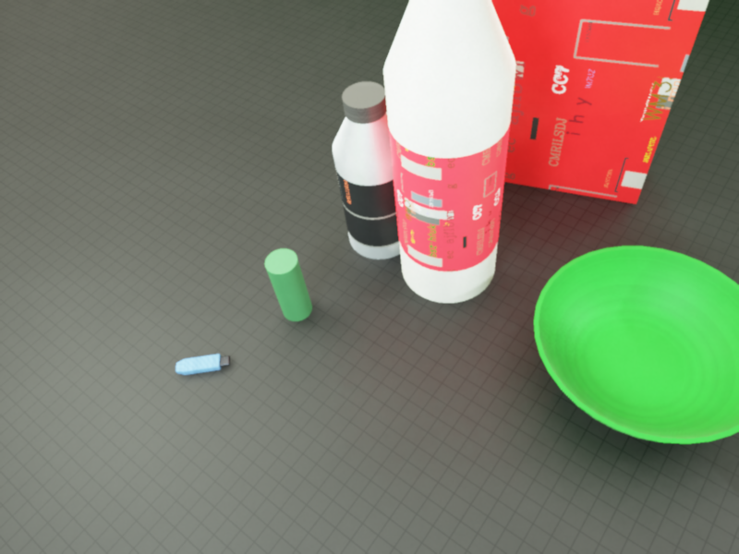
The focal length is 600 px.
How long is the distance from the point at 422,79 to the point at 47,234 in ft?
1.368

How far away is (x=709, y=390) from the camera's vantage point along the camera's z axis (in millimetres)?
398

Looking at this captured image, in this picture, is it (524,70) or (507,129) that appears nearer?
(507,129)

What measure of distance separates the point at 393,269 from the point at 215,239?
0.166 metres

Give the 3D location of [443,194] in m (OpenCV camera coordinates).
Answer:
(0.047, -0.052, 0.378)

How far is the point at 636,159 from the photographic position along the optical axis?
479 millimetres

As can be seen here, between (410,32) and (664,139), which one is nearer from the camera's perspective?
(410,32)

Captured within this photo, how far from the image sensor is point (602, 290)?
0.444 m

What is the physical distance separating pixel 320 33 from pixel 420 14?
46.1cm

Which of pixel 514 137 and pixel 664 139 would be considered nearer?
pixel 514 137

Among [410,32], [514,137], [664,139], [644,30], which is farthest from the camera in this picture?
[664,139]

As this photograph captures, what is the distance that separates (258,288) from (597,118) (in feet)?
0.990

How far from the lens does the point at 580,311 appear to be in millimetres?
440

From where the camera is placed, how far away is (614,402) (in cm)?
40.4

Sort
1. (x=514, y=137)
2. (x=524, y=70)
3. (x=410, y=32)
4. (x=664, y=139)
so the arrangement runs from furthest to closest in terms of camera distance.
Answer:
(x=664, y=139) → (x=514, y=137) → (x=524, y=70) → (x=410, y=32)

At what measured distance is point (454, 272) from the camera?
1.449ft

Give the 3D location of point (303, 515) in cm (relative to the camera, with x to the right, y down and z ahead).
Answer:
(-4.2, 15.3, 38.4)

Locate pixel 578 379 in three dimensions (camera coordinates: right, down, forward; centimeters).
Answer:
(14.4, 7.1, 41.2)

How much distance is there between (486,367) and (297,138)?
316mm

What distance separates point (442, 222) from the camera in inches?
15.70

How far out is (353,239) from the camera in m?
0.504

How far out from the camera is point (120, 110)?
676 millimetres

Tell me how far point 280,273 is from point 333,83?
1.051ft
